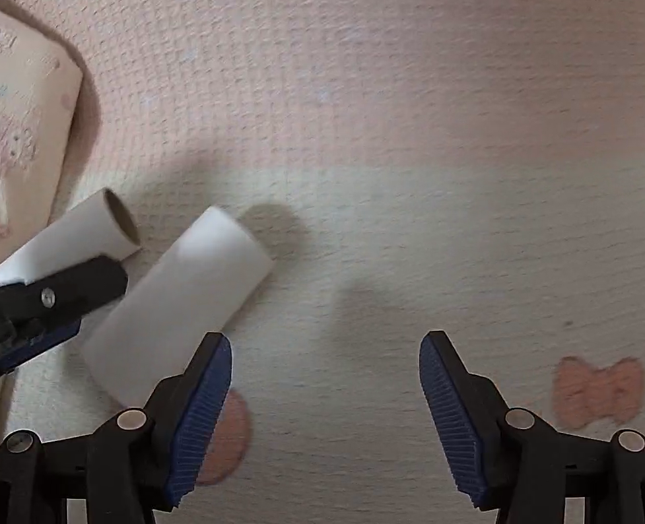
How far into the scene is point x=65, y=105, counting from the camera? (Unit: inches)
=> 9.5
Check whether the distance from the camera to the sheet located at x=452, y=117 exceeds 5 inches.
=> yes
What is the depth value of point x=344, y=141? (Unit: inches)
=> 9.9
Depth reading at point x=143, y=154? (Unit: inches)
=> 10.6
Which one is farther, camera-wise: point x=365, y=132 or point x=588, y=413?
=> point x=365, y=132
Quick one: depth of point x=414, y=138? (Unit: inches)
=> 9.6
